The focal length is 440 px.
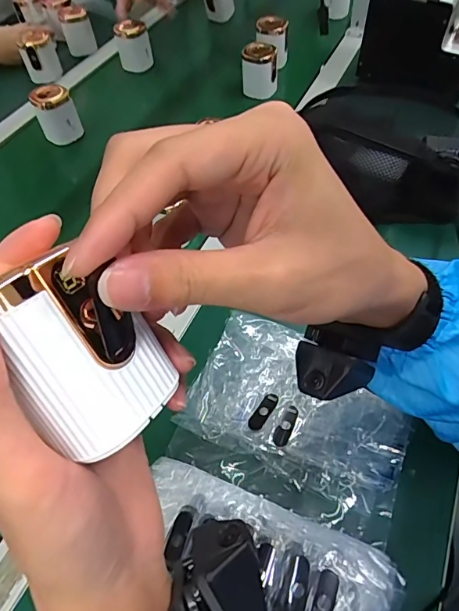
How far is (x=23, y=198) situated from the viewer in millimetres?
713

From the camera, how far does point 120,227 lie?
137 millimetres

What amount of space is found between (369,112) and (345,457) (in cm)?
51.9

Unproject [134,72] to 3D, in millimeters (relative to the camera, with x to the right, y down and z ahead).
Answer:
(-189, -464, 865)

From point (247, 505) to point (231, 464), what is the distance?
0.139 feet

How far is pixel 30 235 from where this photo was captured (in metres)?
0.189

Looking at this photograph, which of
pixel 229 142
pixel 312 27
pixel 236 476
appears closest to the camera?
pixel 229 142

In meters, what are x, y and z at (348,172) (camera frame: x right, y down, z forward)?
(0.152, -0.171, 0.554)

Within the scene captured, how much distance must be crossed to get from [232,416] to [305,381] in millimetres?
199

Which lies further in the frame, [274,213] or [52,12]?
[52,12]

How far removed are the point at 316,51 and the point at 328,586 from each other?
2.988 ft

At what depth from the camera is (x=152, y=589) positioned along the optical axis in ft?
0.664

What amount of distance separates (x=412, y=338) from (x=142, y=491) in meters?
0.162

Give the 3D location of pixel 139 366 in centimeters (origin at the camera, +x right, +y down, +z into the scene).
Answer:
(-3.4, 2.3, 17.3)

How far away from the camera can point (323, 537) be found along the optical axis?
348 mm

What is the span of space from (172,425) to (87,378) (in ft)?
0.931

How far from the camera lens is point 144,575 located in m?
0.200

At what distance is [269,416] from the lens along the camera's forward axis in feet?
1.378

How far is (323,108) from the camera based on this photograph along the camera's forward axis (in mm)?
653

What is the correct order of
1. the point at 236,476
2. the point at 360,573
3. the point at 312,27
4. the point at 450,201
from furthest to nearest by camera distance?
the point at 312,27 > the point at 450,201 > the point at 236,476 > the point at 360,573

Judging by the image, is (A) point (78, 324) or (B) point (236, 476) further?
(B) point (236, 476)

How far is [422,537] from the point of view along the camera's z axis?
37.1 cm
